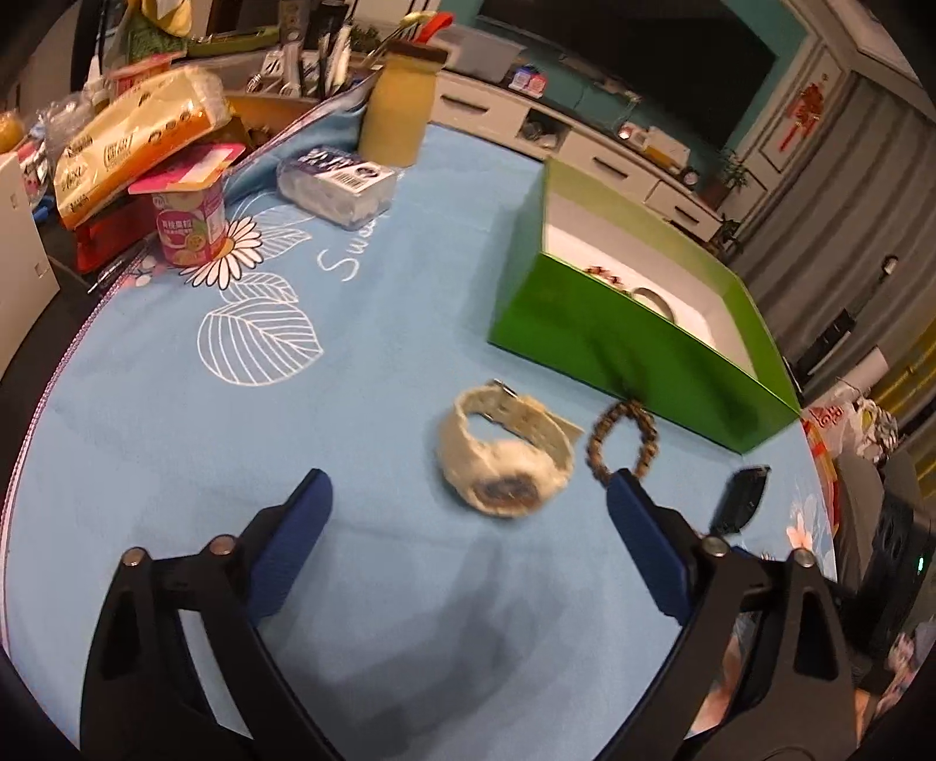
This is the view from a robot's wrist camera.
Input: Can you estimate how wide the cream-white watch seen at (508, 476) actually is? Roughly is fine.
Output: A grasp on the cream-white watch seen at (508, 476) requires a jaw opening of about 60 mm.
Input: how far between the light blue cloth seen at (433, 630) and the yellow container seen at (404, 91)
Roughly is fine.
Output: The distance separating the light blue cloth seen at (433, 630) and the yellow container seen at (404, 91) is roughly 409 mm.
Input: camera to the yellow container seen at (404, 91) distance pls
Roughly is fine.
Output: The yellow container seen at (404, 91) is at a depth of 266 mm.
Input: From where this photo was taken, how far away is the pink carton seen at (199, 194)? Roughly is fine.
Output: The range from the camera to the pink carton seen at (199, 194) is 144 mm.
